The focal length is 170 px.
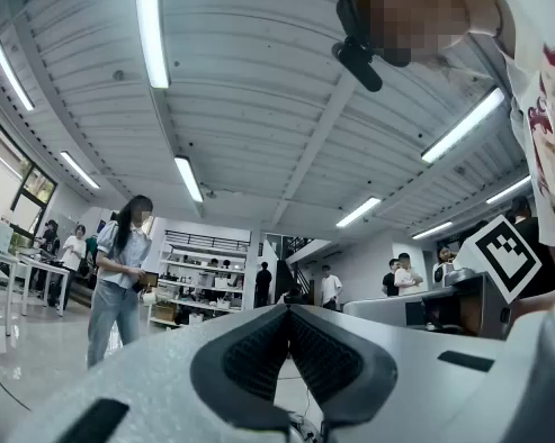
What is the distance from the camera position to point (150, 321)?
2922 millimetres

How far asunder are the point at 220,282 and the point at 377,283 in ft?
13.504

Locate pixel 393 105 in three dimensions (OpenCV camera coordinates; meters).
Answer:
(1.321, -1.360, 1.486)

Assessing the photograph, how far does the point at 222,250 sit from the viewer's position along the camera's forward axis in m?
3.767

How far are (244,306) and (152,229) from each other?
11.311 feet

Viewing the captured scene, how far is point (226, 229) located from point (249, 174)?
2318mm

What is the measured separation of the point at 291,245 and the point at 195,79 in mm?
4565

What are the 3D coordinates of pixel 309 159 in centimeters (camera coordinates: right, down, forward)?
(44.0, -88.8, 229.4)

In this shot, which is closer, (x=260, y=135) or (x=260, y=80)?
(x=260, y=80)

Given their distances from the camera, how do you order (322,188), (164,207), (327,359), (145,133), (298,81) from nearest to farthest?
(327,359)
(298,81)
(145,133)
(322,188)
(164,207)

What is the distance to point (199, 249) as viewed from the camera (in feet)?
12.052

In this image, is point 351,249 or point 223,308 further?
point 351,249

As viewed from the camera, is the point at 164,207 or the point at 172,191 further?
the point at 164,207

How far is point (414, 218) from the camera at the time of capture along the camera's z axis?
3798mm

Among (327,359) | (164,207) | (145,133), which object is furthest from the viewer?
(164,207)

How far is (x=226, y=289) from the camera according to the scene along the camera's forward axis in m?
3.331

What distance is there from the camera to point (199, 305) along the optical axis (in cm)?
313.6

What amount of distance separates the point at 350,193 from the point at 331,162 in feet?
3.253

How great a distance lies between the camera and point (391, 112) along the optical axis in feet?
5.196

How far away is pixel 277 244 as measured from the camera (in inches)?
201.64

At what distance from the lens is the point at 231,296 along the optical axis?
354.9 cm

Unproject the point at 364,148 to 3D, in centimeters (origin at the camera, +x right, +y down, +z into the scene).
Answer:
(123.7, -105.4, 216.1)

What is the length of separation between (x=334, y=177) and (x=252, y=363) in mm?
3009
